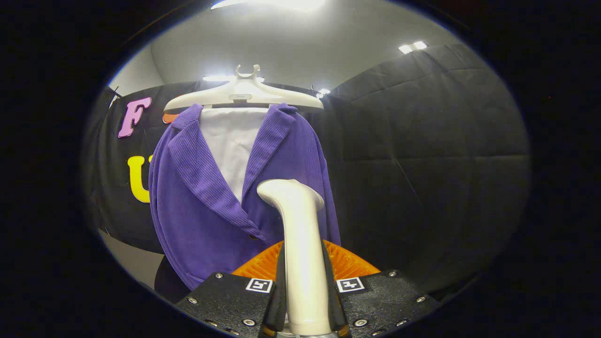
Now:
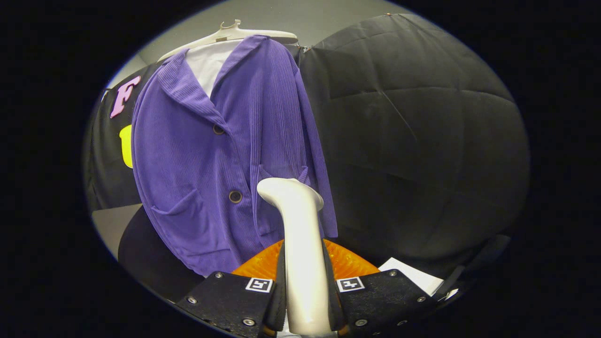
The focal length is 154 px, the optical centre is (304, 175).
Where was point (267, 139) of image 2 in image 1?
hidden
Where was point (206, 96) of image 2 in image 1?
[234, 197]
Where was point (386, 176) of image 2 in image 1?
[391, 240]
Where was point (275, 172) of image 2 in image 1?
hidden
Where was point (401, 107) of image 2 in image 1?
[412, 178]
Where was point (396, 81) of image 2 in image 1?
[411, 149]
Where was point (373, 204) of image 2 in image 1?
[377, 262]
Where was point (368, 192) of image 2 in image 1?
[373, 252]
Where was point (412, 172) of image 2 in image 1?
[415, 237]
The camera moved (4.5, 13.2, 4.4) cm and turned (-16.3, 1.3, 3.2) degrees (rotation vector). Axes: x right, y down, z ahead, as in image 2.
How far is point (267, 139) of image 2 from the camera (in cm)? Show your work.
Match in image 1: hidden, so can't triangulate
Depth by eye ≈ 23.7 cm
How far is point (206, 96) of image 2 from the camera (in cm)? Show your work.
Match in image 1: (234, 197)
Lens distortion: too large to triangulate
Depth by eye ≈ 18.2 cm
